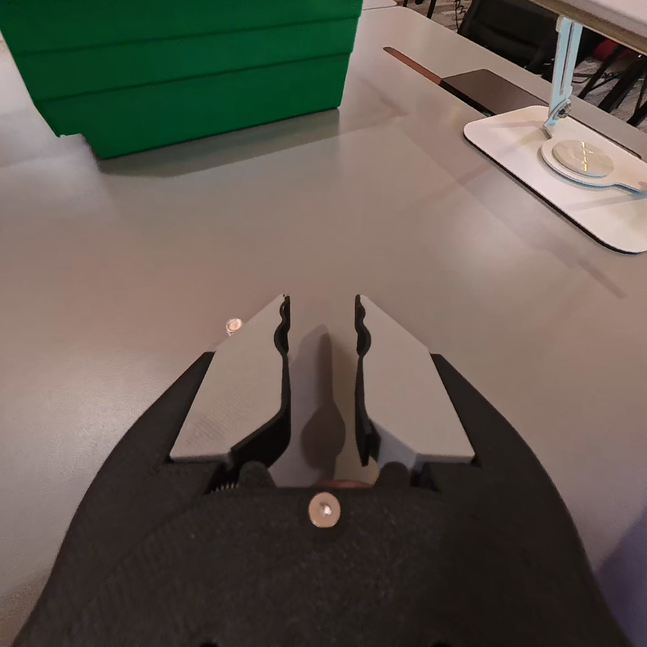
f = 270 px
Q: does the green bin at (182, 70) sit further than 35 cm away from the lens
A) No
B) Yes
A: A
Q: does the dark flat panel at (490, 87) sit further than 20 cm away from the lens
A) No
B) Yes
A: B
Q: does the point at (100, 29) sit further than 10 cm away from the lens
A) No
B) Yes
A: B
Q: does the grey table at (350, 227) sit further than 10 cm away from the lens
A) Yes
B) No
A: A
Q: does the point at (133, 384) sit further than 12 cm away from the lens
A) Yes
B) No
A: A
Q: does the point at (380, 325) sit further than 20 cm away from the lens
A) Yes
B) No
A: B
